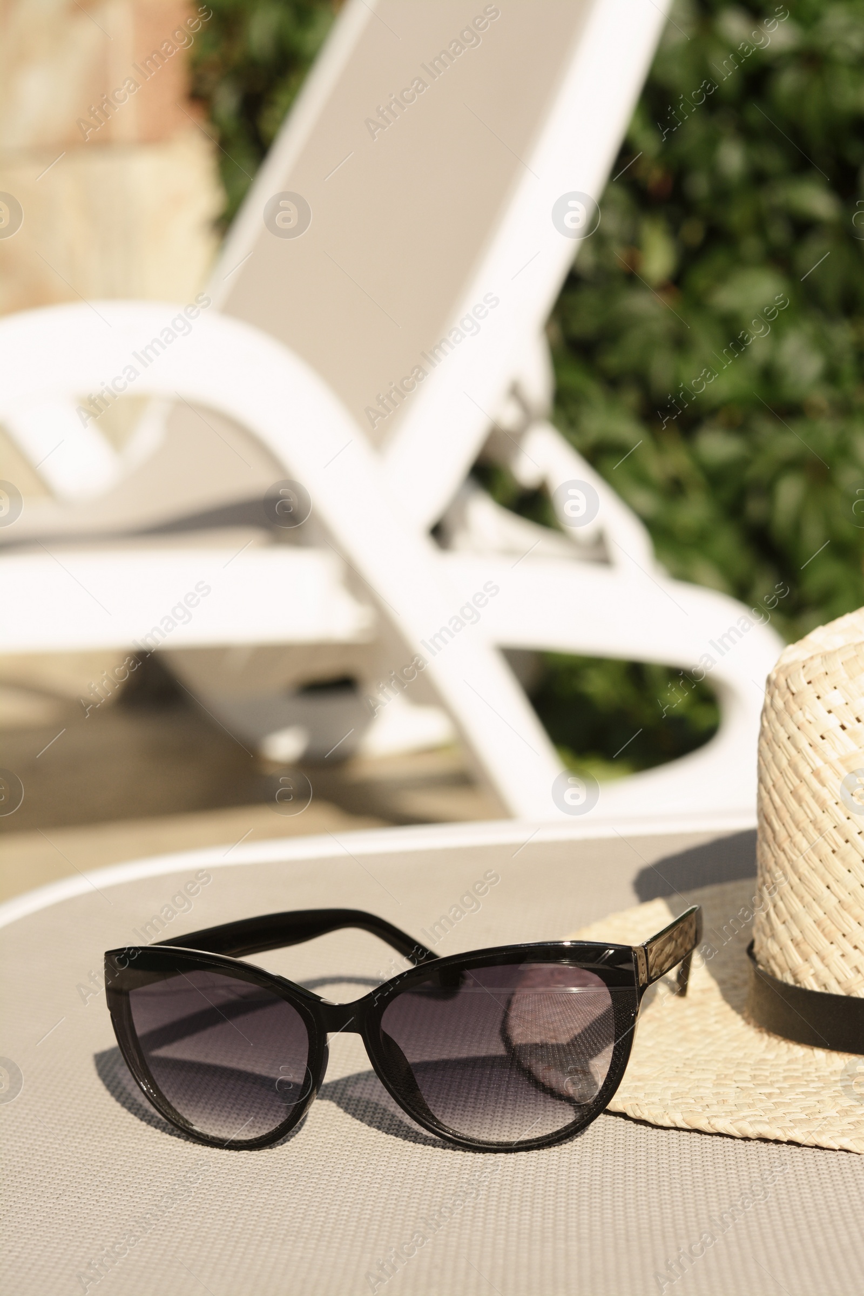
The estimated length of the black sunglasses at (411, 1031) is 15 centimeters.
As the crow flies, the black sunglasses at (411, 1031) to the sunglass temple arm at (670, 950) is 7 centimeters.
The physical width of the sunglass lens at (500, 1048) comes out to 6 centimeters.
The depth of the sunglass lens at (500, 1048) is 48 centimeters.
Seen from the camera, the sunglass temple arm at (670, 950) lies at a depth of 49 centimeters.
